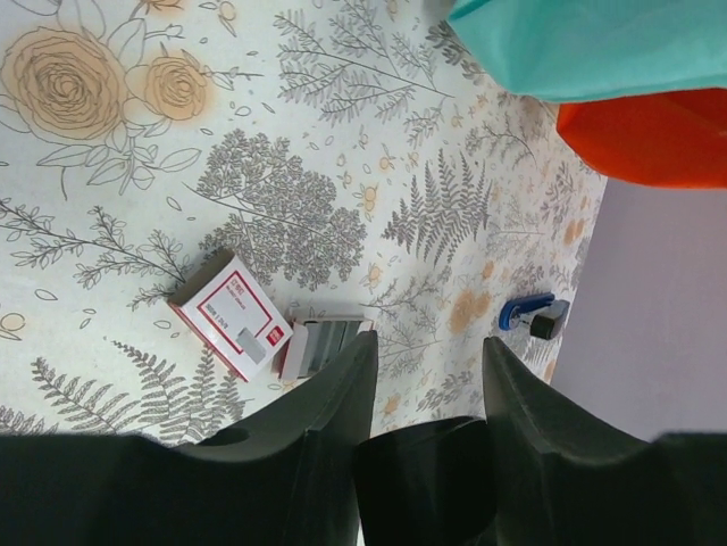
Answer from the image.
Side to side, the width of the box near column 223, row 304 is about 38 mm.
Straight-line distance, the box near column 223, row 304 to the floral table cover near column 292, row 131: 100 mm.
